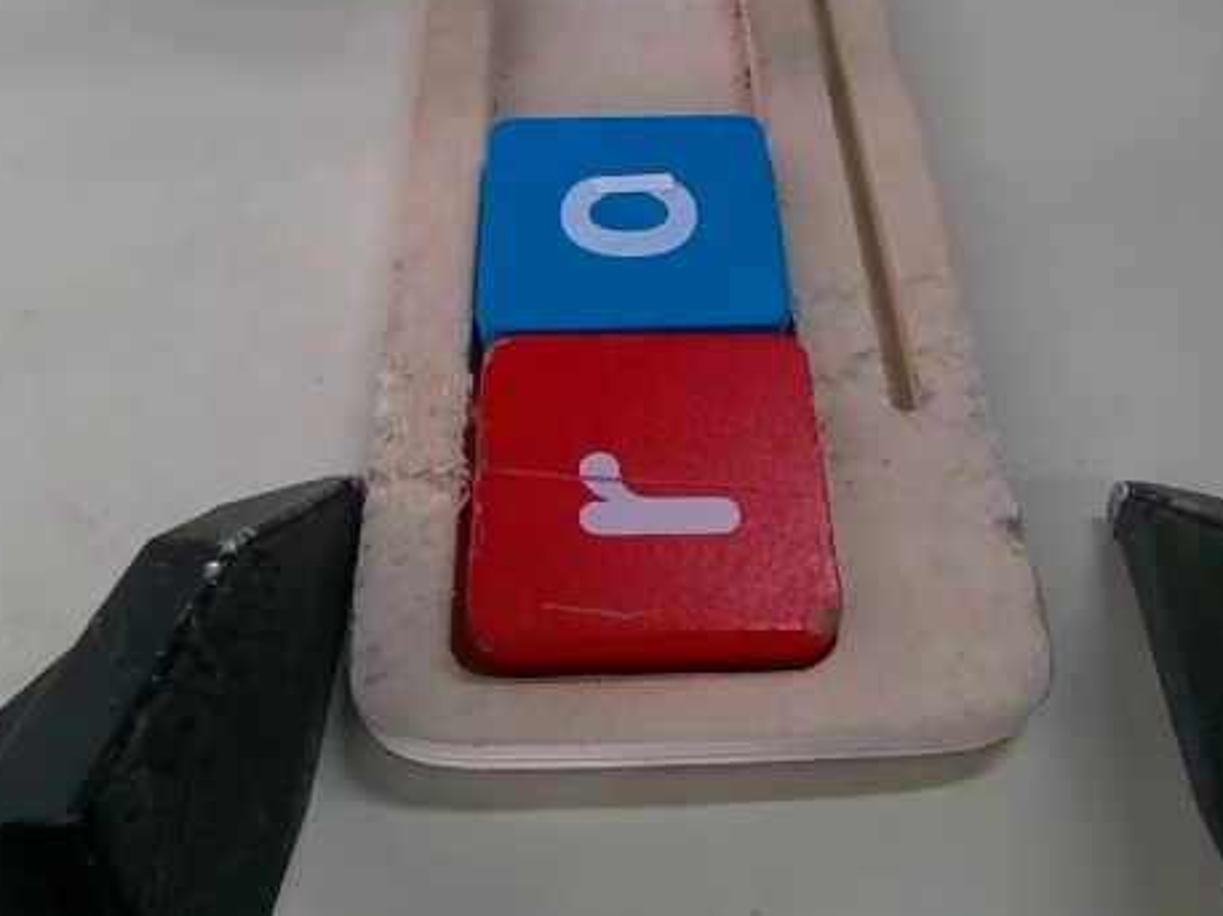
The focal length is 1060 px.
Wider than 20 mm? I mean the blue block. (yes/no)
Yes

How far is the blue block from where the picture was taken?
The z-distance from the camera to the blue block is 110 mm.

